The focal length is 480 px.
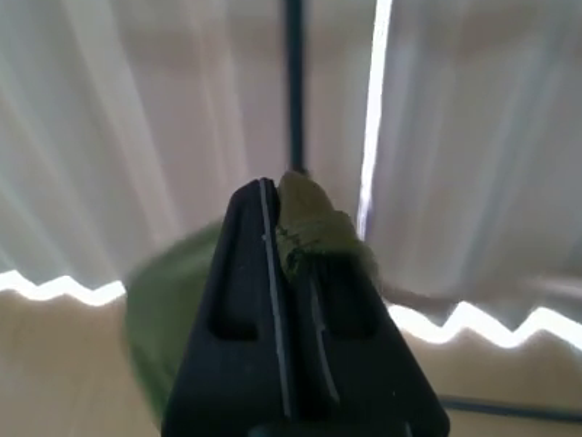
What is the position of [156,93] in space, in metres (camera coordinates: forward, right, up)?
(0.794, -0.233, 0.215)

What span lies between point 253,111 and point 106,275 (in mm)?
746

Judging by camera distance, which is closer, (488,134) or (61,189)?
(488,134)

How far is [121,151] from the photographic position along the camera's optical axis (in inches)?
36.48

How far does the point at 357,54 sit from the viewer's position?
2.305 feet

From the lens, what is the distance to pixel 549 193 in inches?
35.26

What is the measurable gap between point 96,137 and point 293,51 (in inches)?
25.32

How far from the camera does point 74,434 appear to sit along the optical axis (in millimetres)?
1127

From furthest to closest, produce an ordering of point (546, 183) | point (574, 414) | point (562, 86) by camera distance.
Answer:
point (574, 414)
point (546, 183)
point (562, 86)

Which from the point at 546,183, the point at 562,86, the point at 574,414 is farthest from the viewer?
the point at 574,414

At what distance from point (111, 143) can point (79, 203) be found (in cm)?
21.9

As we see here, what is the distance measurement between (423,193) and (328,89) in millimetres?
300

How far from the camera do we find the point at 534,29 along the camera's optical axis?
0.659 m

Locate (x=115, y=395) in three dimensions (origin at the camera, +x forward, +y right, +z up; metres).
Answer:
(1.189, -0.457, -0.460)

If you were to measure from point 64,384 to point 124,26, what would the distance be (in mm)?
968

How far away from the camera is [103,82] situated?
79.3cm

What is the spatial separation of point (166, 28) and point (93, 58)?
0.149m

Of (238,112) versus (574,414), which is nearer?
(238,112)

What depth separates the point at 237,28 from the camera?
0.678m

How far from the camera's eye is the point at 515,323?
120.7 centimetres

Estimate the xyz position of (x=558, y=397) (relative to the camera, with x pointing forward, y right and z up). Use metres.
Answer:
(1.157, 0.609, -0.411)

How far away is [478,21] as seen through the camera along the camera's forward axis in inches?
26.41

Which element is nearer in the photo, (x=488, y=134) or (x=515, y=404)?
(x=488, y=134)
